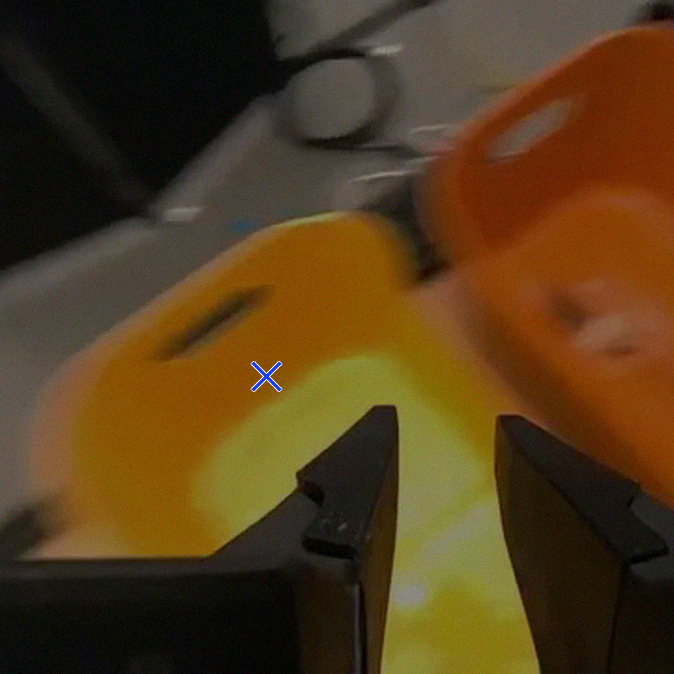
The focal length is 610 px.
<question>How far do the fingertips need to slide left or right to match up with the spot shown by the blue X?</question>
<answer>left: 9.0cm</answer>
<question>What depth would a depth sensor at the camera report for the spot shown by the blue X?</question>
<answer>roughly 35.9cm</answer>
